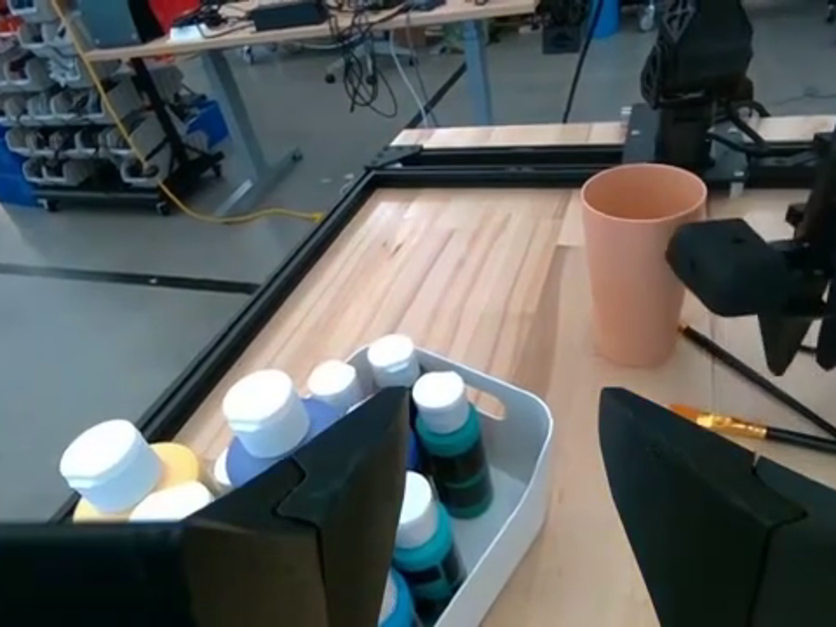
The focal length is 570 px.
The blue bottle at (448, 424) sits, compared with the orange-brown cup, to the left in the photo.
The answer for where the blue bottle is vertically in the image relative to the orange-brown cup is down.
